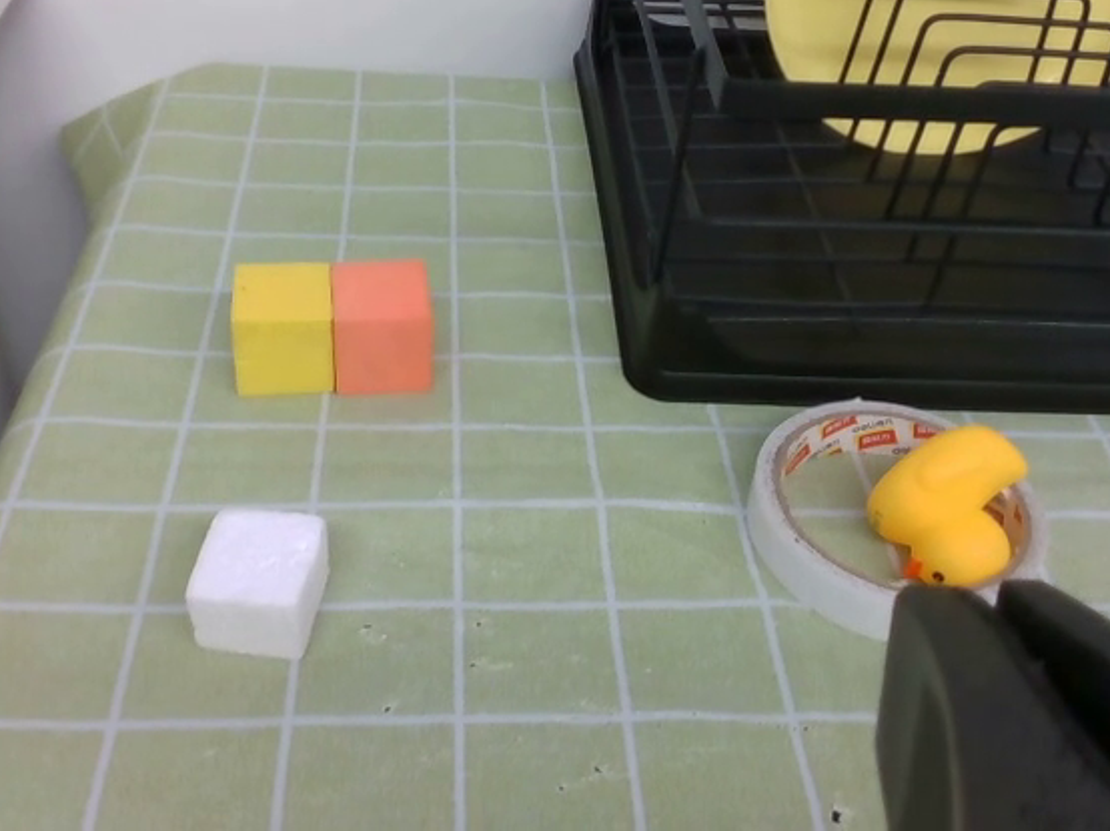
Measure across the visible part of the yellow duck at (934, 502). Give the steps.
Physical span ≈ 4.3 cm
Opposite edges: (869, 495), (999, 509)
Span in the image = √((999 − 869)² + (509 − 495)²) = 131 px
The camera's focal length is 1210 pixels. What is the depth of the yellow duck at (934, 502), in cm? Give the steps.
Depth = focal length × physical span ÷ span in the image = 1210 × 4.3 ÷ 131 = 39.7 cm
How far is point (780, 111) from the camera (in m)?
0.400
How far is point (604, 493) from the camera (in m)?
0.440
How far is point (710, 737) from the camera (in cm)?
36.4
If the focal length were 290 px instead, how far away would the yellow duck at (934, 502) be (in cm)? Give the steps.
Depth = focal length × physical span ÷ span in the image = 290 × 4.3 ÷ 131 = 9.5 cm
